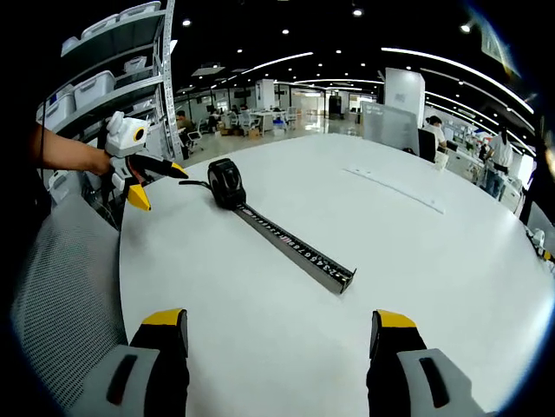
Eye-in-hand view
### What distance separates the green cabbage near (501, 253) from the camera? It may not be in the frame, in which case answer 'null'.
null

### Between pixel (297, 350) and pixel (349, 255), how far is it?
136 mm.

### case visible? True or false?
True.

